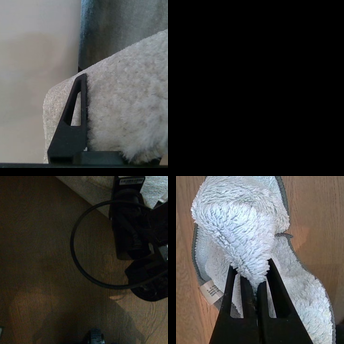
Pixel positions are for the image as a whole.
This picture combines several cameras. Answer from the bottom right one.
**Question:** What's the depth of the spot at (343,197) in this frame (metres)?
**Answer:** 0.462 m

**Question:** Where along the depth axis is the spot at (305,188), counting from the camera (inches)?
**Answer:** 17.6 in

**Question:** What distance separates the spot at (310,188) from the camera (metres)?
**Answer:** 0.448 m

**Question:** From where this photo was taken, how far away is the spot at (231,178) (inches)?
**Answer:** 4.8 in

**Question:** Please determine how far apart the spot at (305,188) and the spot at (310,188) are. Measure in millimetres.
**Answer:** 10 mm

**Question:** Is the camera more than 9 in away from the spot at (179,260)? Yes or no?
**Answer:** yes

